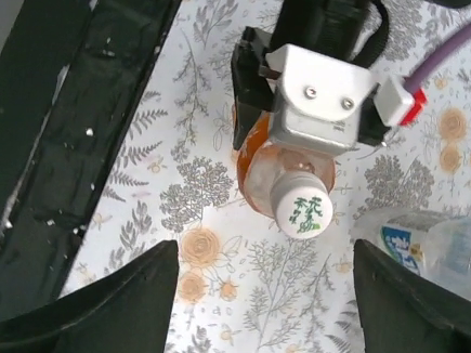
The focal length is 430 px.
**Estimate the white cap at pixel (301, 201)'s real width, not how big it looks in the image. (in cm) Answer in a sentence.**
A gripper closing on the white cap at pixel (301, 201) needs an opening of about 2.8 centimetres.

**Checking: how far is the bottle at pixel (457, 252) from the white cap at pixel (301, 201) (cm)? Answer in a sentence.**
Going straight from the bottle at pixel (457, 252) to the white cap at pixel (301, 201) covers 18.4 centimetres.

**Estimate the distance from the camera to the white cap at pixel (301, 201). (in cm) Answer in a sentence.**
The scene depth at the white cap at pixel (301, 201) is 20.9 centimetres.

